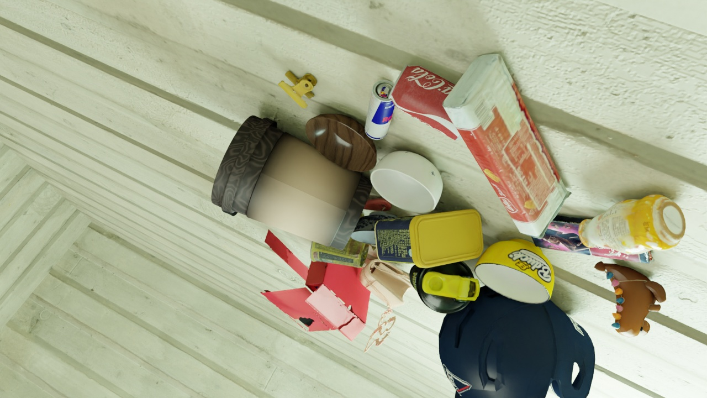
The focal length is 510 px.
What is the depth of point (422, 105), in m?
0.547
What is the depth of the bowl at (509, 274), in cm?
78.6
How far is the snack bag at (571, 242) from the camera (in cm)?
68.0
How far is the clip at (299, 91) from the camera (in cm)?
71.4
